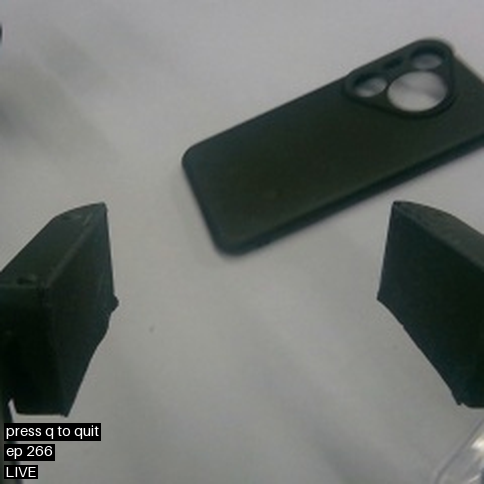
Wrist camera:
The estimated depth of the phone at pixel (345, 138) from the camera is 235 millimetres.
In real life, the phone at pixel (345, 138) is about 165 millimetres long.
